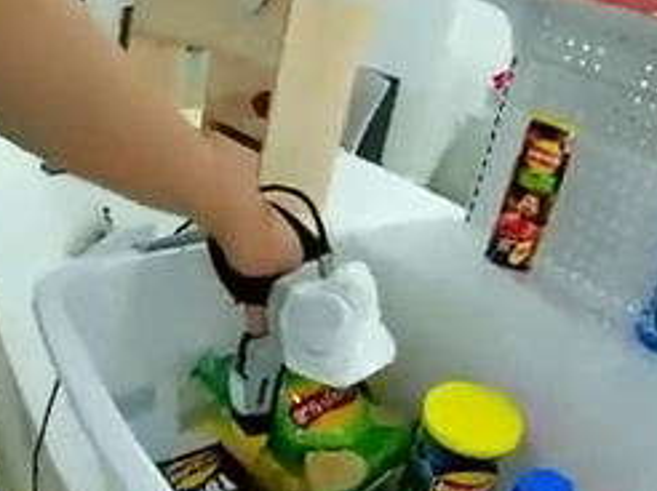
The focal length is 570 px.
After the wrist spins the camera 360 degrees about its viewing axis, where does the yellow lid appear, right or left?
Right.

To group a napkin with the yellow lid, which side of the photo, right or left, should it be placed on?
Right.

